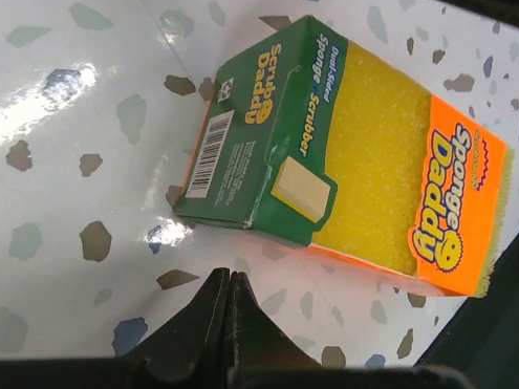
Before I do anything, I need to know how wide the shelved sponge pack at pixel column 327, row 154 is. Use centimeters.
Approximately 7.0 cm.
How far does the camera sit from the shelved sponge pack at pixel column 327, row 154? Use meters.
Estimated at 0.131 m.
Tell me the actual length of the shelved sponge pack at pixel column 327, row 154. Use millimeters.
around 133 mm
